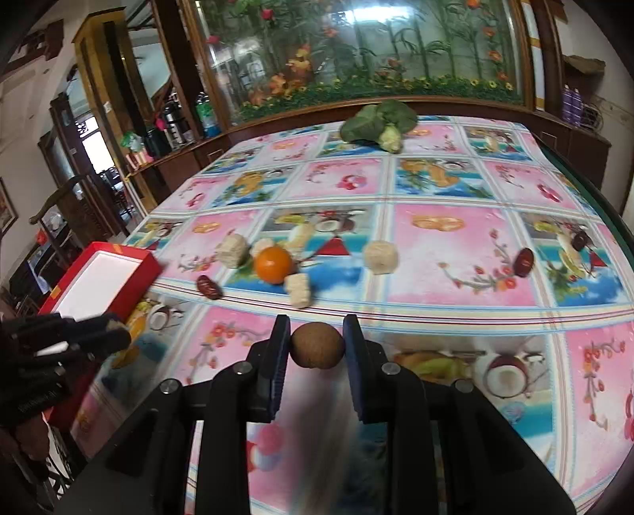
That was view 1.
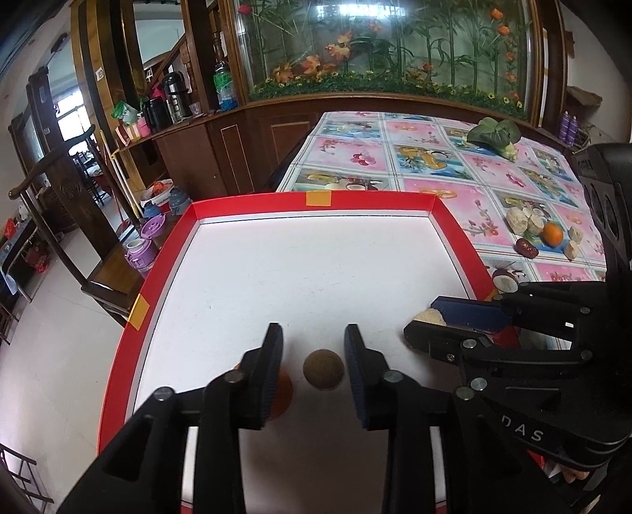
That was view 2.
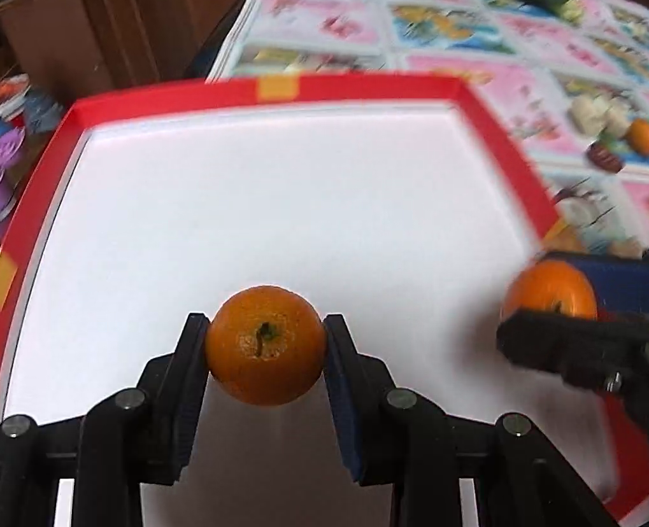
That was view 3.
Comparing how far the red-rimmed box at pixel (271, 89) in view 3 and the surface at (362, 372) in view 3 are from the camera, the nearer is the surface at (362, 372) in view 3.
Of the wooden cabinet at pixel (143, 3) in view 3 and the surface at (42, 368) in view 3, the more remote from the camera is the wooden cabinet at pixel (143, 3) in view 3.
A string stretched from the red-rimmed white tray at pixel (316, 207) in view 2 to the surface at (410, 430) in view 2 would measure 21 cm.
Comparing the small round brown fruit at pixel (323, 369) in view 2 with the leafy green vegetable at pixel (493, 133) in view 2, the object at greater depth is the leafy green vegetable.
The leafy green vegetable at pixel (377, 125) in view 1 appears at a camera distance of 35 cm.
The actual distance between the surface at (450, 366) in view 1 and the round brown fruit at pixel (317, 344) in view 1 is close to 8 cm.
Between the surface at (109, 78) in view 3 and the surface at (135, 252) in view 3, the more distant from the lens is the surface at (109, 78) in view 3.
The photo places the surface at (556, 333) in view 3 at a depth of 9 cm.
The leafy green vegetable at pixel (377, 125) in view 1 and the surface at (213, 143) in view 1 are 130 cm apart.
